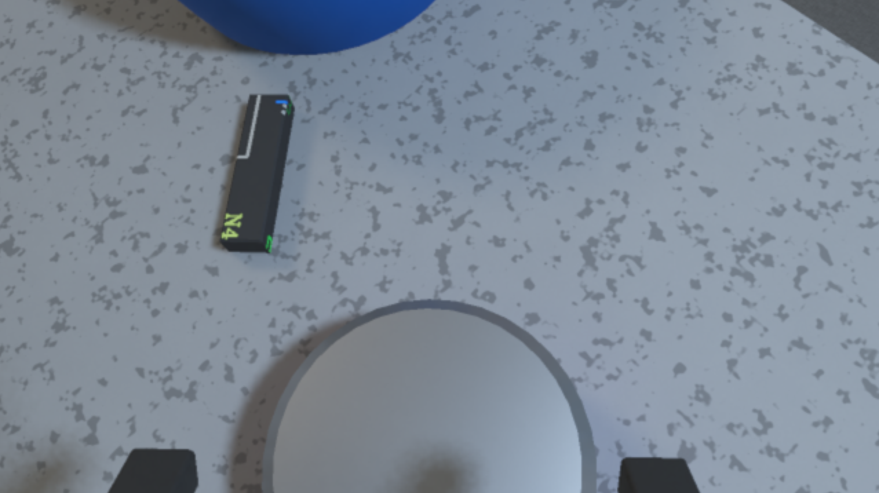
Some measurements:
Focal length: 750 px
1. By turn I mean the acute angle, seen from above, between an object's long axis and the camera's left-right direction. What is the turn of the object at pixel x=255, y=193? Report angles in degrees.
87 deg
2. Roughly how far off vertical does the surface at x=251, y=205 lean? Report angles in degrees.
90 deg
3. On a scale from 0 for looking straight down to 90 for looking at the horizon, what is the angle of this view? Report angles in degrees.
23 deg
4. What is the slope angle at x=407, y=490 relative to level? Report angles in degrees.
0 deg
